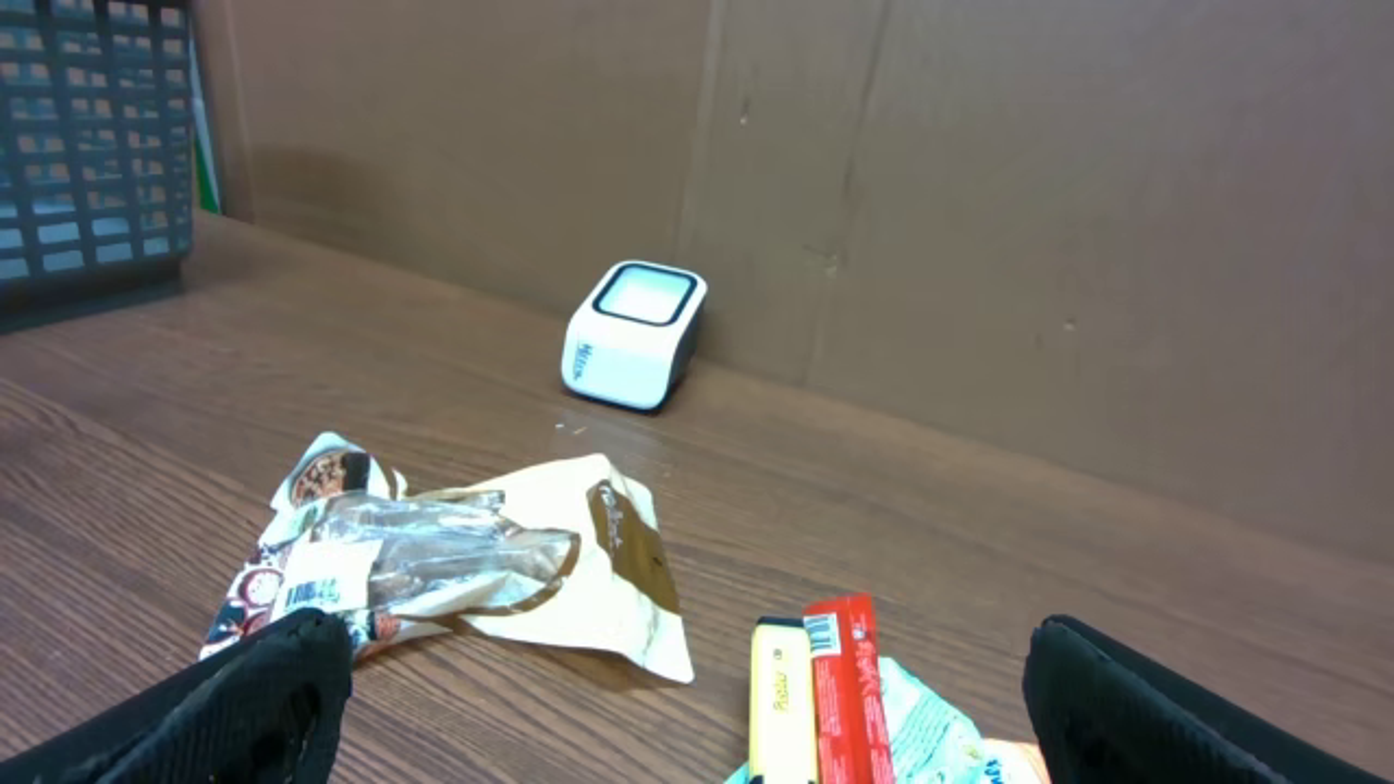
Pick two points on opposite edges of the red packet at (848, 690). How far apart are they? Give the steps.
Actual size ≈ 2.6 cm
Endpoints: (816, 694), (879, 688)
Size in pixels = √((879 - 816)² + (694 - 688)²) = 63 px
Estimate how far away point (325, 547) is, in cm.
32.9
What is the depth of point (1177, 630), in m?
0.407
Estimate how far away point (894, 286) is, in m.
0.594
